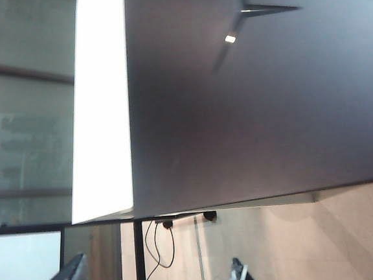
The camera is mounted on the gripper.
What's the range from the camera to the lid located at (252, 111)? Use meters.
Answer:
0.148 m
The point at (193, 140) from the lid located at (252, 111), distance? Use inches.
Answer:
2.3 in
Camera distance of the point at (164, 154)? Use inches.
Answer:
9.3 in
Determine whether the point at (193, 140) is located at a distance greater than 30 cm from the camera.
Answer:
no
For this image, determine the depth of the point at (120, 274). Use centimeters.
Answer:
237.9 cm
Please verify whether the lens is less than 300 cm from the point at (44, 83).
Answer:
yes
